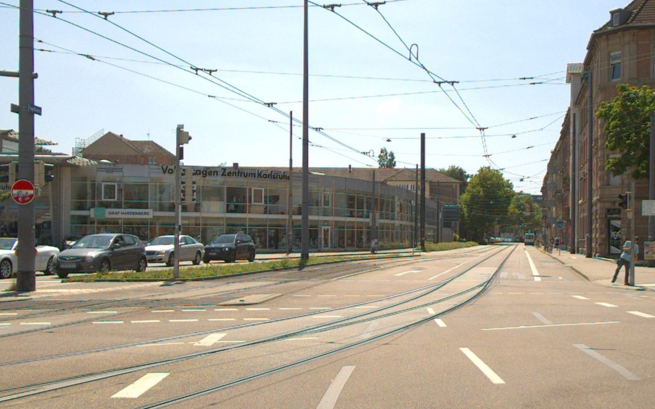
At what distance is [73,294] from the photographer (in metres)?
20.4

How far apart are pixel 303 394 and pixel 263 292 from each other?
1410 cm

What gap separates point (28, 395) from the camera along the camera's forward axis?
782 centimetres

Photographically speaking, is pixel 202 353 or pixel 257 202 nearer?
pixel 202 353

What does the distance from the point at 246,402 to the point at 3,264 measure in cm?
2287

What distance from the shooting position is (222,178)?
72352 mm

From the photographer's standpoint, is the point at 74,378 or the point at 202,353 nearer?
the point at 74,378

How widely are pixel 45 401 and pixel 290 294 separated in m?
13.8

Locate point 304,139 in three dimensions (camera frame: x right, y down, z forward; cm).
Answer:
(-120, -323, 4282)

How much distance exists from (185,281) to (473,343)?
15.5 m

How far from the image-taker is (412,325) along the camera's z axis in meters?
14.4

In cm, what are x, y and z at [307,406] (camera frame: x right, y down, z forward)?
(-18, 170, 712)

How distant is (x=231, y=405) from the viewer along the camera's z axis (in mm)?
7270

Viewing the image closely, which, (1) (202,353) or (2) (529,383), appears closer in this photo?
(2) (529,383)

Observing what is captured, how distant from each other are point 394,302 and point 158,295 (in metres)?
6.03

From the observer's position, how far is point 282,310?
16.9 meters

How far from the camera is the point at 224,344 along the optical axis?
11.6 metres

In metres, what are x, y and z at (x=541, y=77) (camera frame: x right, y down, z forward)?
(5.88, -3.33, 22.25)

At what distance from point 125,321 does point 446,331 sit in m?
5.79

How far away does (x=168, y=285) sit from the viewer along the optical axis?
79.4 feet

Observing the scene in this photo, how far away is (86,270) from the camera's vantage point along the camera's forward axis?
27588mm

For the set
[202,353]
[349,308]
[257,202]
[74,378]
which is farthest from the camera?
[257,202]

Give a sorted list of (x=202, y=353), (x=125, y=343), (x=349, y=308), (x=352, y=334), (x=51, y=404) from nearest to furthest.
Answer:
(x=51, y=404), (x=202, y=353), (x=125, y=343), (x=352, y=334), (x=349, y=308)
